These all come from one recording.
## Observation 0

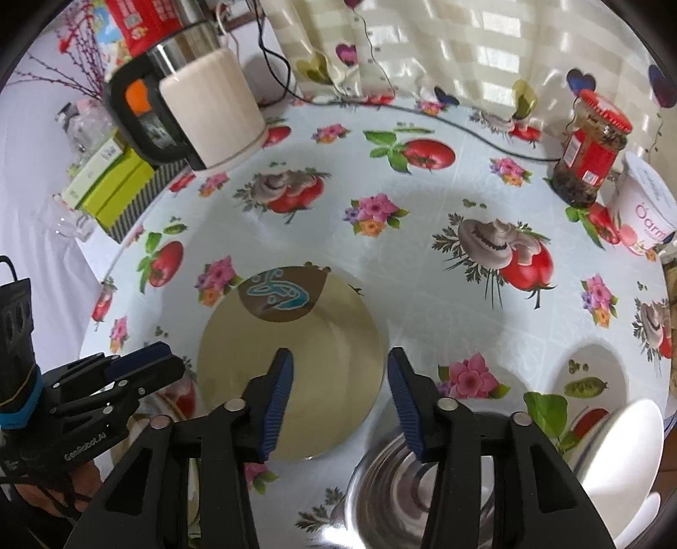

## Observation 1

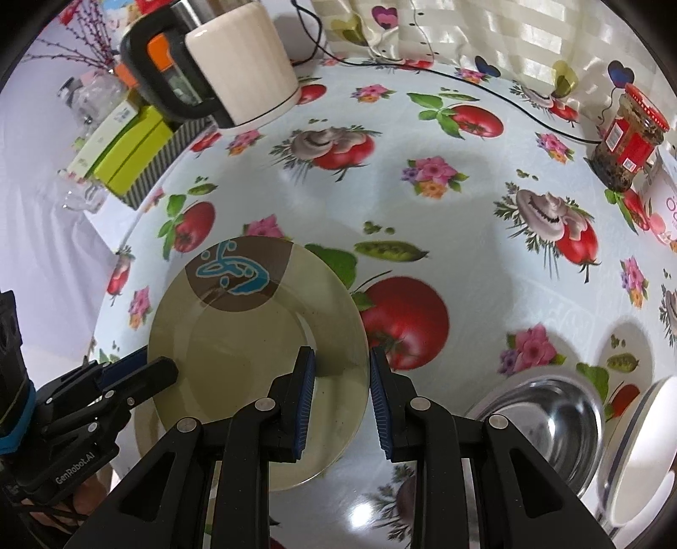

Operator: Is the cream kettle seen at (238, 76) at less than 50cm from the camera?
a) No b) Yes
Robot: b
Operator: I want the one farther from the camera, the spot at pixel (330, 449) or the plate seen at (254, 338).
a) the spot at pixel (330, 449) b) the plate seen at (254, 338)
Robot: b
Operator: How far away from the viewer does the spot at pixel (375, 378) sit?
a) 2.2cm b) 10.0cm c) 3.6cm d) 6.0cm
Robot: b
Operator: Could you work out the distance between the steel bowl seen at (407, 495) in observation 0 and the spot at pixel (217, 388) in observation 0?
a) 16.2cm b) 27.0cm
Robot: a
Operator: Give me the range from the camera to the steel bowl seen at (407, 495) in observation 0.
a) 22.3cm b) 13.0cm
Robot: b
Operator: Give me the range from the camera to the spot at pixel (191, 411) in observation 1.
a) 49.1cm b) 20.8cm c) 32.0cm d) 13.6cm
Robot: d
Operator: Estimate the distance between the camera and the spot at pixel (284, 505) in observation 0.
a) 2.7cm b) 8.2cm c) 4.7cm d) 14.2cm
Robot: d
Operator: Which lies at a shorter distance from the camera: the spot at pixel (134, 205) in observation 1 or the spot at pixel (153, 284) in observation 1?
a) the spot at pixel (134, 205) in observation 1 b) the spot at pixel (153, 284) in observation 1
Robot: b
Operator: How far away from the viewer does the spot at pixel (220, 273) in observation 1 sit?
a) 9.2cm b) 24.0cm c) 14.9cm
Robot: c
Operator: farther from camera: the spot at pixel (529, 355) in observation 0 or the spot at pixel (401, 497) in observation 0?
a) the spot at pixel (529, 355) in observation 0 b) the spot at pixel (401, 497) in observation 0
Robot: a
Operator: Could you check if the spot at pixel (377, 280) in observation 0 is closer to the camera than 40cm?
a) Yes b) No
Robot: a
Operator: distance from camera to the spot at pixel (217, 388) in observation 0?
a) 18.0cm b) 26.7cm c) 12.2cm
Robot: a
